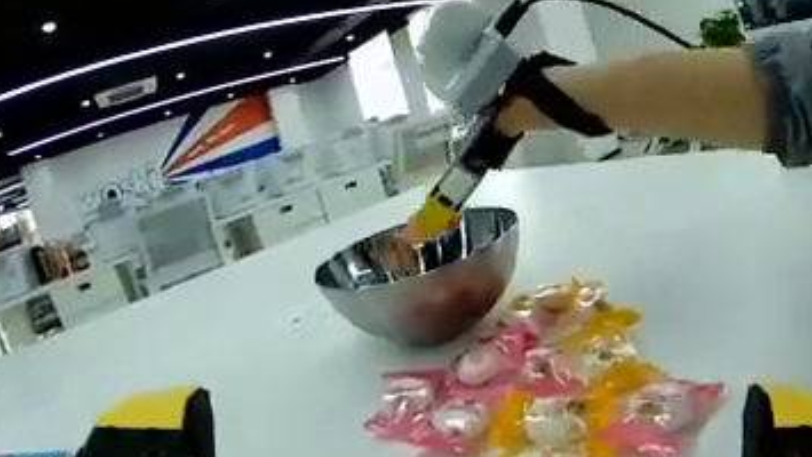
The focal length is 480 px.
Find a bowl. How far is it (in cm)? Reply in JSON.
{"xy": [412, 293], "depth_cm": 36.1}
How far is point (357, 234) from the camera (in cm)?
100.6
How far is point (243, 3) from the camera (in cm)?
459.1
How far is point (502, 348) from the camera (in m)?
0.340
